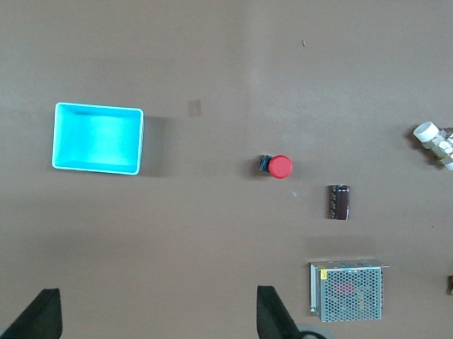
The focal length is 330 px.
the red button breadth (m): 0.036
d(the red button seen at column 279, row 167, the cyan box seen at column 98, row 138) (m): 0.324
